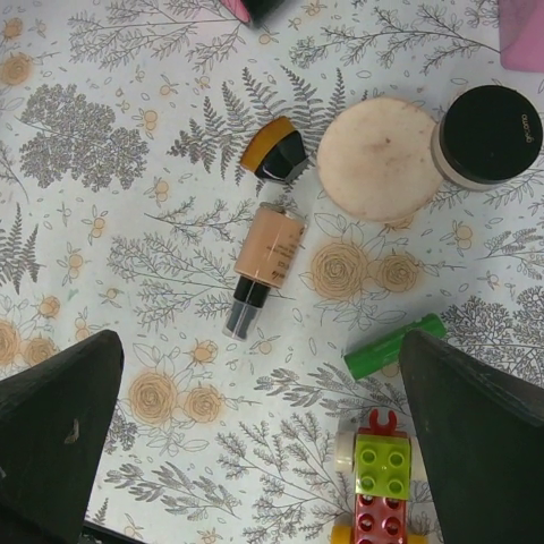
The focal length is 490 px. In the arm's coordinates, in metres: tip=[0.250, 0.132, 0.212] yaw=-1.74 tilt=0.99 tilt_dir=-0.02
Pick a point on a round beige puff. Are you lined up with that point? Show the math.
Round beige puff: pixel (380, 176)
Where the gripper would land if it went straight down: (331, 329)
Error right in the picture ≈ 0.037 m
Error up in the picture ≈ 0.106 m
Picture right, in the arm's axes = (cos(yaw), sin(yaw)) = (cos(-1.74), sin(-1.74)) = (-0.168, -0.986)
Picture up, in the arm's axes = (-sin(yaw), cos(yaw)) = (0.986, -0.168)
Move = error right × picture right + error up × picture up = 0.037 × (-0.168, -0.986) + 0.106 × (0.986, -0.168) = (0.098, -0.054) m
Target = tip + move = (0.250, 0.132) + (0.098, -0.054) = (0.348, 0.078) m
Length of the move = √(0.098² + (-0.054)²) = 0.112 m
Lined up (within 0.02 m)? 0.112 ≥ 0.02, so no
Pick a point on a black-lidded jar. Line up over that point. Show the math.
Black-lidded jar: pixel (486, 138)
Where the gripper would land if it went straight down: (331, 329)
Error right in the picture ≈ 0.103 m
Error up in the picture ≈ 0.118 m
Picture right, in the arm's axes = (cos(yaw), sin(yaw)) = (cos(-1.74), sin(-1.74)) = (-0.168, -0.986)
Picture up, in the arm's axes = (-sin(yaw), cos(yaw)) = (0.986, -0.168)
Move = error right × picture right + error up × picture up = 0.103 × (-0.168, -0.986) + 0.118 × (0.986, -0.168) = (0.099, -0.121) m
Target = tip + move = (0.250, 0.132) + (0.099, -0.121) = (0.349, 0.011) m
Length of the move = √(0.099² + (-0.121)²) = 0.156 m
Lined up before the move (within 0.02 m)? 0.156 ≥ 0.02, so no
